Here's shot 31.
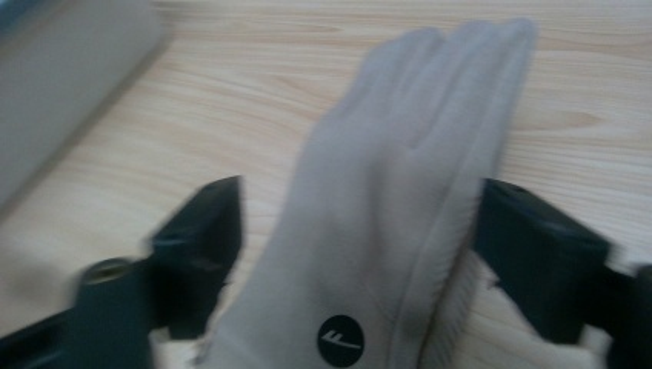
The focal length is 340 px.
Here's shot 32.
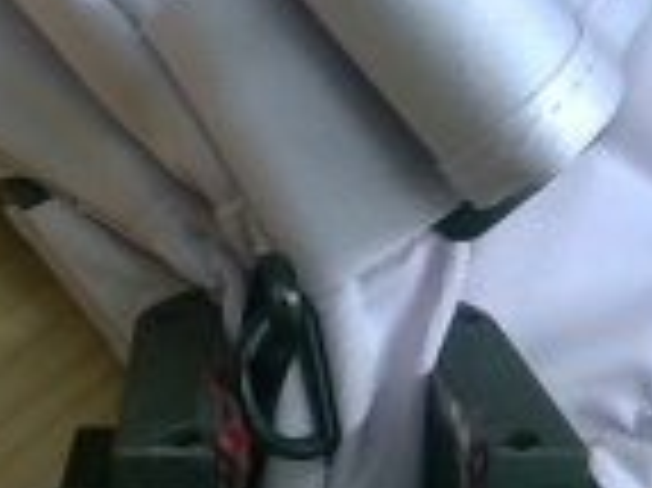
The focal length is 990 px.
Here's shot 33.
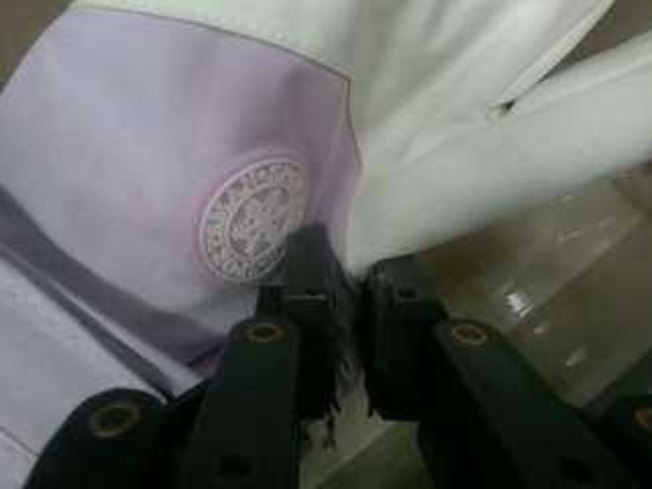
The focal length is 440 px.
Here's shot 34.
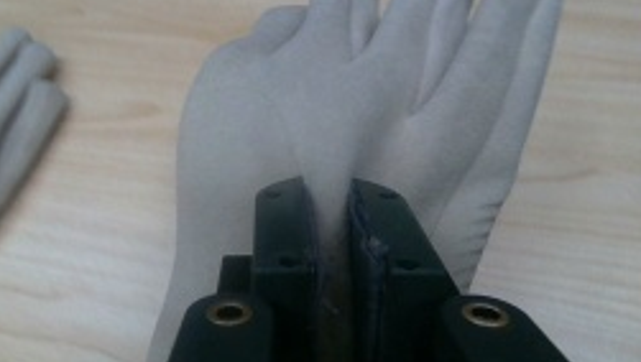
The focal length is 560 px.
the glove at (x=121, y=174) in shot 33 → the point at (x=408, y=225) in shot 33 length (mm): 57
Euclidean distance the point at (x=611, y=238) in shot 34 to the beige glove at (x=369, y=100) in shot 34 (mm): 125
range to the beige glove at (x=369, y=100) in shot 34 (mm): 135
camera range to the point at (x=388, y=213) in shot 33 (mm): 92
